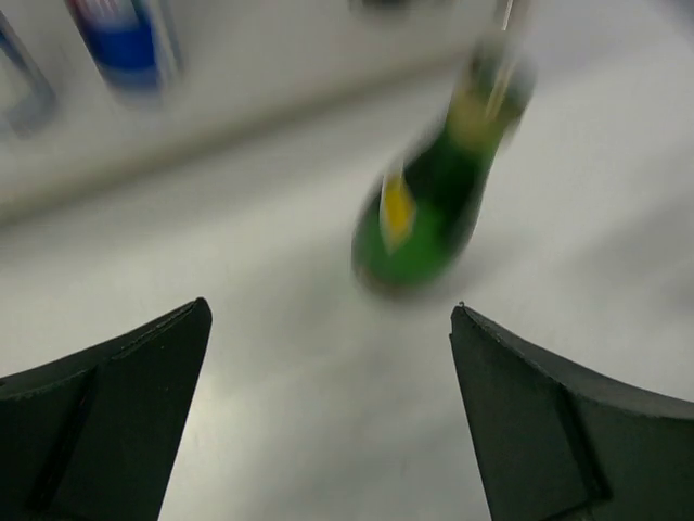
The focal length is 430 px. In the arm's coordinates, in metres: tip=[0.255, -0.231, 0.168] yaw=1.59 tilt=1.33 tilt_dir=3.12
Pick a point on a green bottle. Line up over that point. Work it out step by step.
Green bottle: pixel (418, 221)
Where the gripper would land: (300, 383)
Offset right in the picture ≈ 0.050 m
Offset up in the picture ≈ 0.067 m
Picture right, in the arm's axes = (cos(yaw), sin(yaw)) = (cos(1.59), sin(1.59)) = (-0.019, 1.000)
Picture up, in the arm's axes = (-sin(yaw), cos(yaw)) = (-1.000, -0.019)
Move = offset right × picture right + offset up × picture up = 0.050 × (-0.019, 1.000) + 0.067 × (-1.000, -0.019) = (-0.068, 0.049) m
New position = tip + move = (0.255, -0.231) + (-0.068, 0.049) = (0.187, -0.182) m
Distance to move = √((-0.068)² + 0.049²) = 0.084 m
Lined up to begin with (within 0.02 m)? 0.084 ≥ 0.02, so no
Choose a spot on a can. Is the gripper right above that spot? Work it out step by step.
Can: pixel (128, 35)
Where the gripper would land: (300, 383)
Offset right in the picture ≈ -0.114 m
Offset up in the picture ≈ 0.164 m
Picture right, in the arm's axes = (cos(yaw), sin(yaw)) = (cos(1.59), sin(1.59)) = (-0.019, 1.000)
Picture up, in the arm's axes = (-sin(yaw), cos(yaw)) = (-1.000, -0.019)
Move = offset right × picture right + offset up × picture up = -0.114 × (-0.019, 1.000) + 0.164 × (-1.000, -0.019) = (-0.162, -0.117) m
New position = tip + move = (0.255, -0.231) + (-0.162, -0.117) = (0.093, -0.348) m
Distance to move = √((-0.162)² + (-0.117)²) = 0.200 m
Lined up (within 0.02 m)? 0.200 ≥ 0.02, so no
